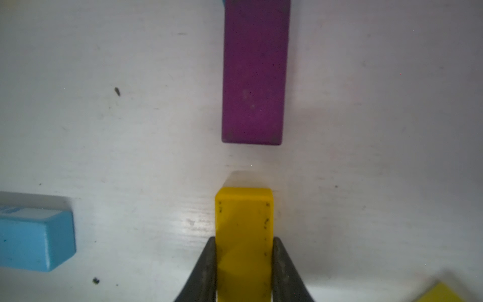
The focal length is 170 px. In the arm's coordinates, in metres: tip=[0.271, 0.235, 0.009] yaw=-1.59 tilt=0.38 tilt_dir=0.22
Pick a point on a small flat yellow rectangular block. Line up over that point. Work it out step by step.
Small flat yellow rectangular block: at (244, 215)
Spot straight below the gripper: (243, 246)
Offset right in the image ≈ 0.002 m
Offset up in the image ≈ 0.024 m
Image right, in the arm's axes = (cos(yaw), sin(yaw)) = (cos(-1.59), sin(-1.59)) = (-0.019, -1.000)
Image up, in the arm's axes = (-sin(yaw), cos(yaw)) = (1.000, -0.019)
Move = offset right · image right + offset up · image up = 0.002 · (-0.019, -1.000) + 0.024 · (1.000, -0.019) = (0.024, -0.002) m
New position = tip + move = (0.271, 0.235) + (0.024, -0.002) = (0.295, 0.233) m
Distance to move = √(0.024² + (-0.002)²) = 0.024 m
Lined up before the move (within 0.02 m)? 0.024 ≥ 0.02, so no
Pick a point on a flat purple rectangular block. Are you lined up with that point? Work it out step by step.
Flat purple rectangular block: at (253, 73)
Spot straight below the gripper: (243, 246)
Offset right in the image ≈ 0.004 m
Offset up in the image ≈ 0.085 m
Image right, in the arm's axes = (cos(yaw), sin(yaw)) = (cos(-1.59), sin(-1.59)) = (-0.019, -1.000)
Image up, in the arm's axes = (-sin(yaw), cos(yaw)) = (1.000, -0.019)
Move = offset right · image right + offset up · image up = 0.004 · (-0.019, -1.000) + 0.085 · (1.000, -0.019) = (0.085, -0.006) m
New position = tip + move = (0.271, 0.235) + (0.085, -0.006) = (0.356, 0.229) m
Distance to move = √(0.085² + (-0.006)²) = 0.085 m
Lined up (within 0.02 m)? 0.085 ≥ 0.02, so no
